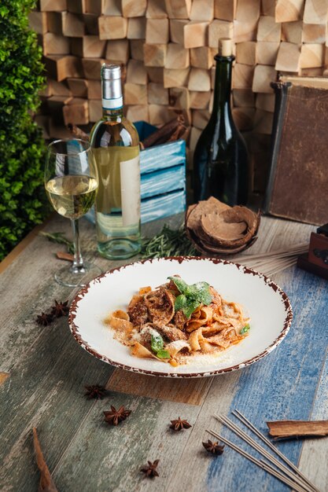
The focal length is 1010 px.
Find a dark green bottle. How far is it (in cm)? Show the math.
Position in the image: (222, 143)
Edges: (222, 201), (223, 39)
Apparent span = sqrt((223 - 222)^2 + (201 - 39)^2) = 162 px
Real span ≈ 27.0 cm
Depth = focal length * real span / apparent span = 1010 * 27.0 / 162 = 168.3 cm
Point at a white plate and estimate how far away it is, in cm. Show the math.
Position in the image: (192, 271)
Edges: (69, 313), (291, 312)
Apparent span = sqrt((291 - 69)^2 + (313 - 312)^2) = 222 px
Real span ≈ 30.6 cm
Depth = focal length * real span / apparent span = 1010 * 30.6 / 222 = 139.2 cm
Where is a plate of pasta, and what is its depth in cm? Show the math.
Position in the image: (181, 317)
Edges: (69, 318), (291, 315)
Apparent span = sqrt((291 - 69)^2 + (318 - 315)^2) = 222 px
Real span ≈ 29.8 cm
Depth = focal length * real span / apparent span = 1010 * 29.8 / 222 = 135.6 cm
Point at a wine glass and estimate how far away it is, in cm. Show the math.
Position in the image: (72, 198)
Edges: (68, 140), (77, 286)
Apparent span = sqrt((77 - 68)^2 + (286 - 140)^2) = 146 px
Real span ≈ 21.5 cm
Depth = focal length * real span / apparent span = 1010 * 21.5 / 146 = 148.7 cm
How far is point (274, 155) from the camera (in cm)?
167.4
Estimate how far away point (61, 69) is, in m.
1.793
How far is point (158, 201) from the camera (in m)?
1.711
